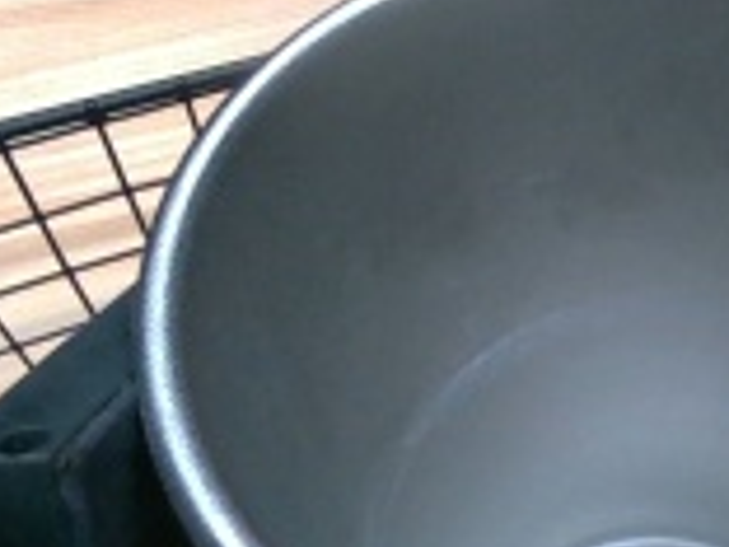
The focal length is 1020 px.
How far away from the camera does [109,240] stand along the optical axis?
0.803ft

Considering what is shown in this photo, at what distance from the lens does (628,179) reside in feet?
0.344

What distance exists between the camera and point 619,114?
4.07 inches

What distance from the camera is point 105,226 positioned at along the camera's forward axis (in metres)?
0.248

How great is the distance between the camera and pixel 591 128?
10.4 cm

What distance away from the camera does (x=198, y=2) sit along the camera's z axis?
0.994 feet

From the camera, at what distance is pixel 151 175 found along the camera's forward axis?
25.9 centimetres

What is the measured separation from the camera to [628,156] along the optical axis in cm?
10.3

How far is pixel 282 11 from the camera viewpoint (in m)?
0.295

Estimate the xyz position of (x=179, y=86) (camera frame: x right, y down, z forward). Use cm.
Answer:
(-2.6, -2.7, 15.7)
